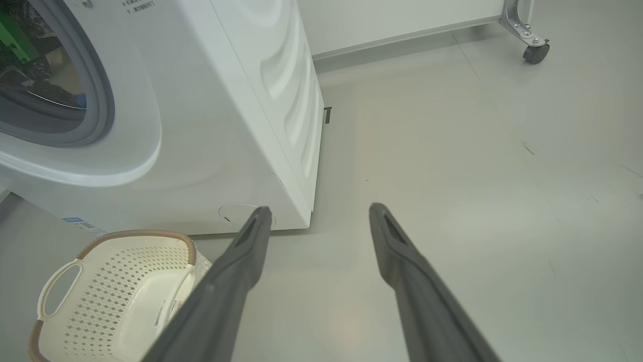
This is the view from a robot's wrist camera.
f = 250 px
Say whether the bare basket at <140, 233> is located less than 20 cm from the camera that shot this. no
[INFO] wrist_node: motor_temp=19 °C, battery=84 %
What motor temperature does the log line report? The log line reports a motor temperature of 19 °C.
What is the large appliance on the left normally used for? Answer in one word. Laundry
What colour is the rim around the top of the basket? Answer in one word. Brown
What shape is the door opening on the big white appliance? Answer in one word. Round
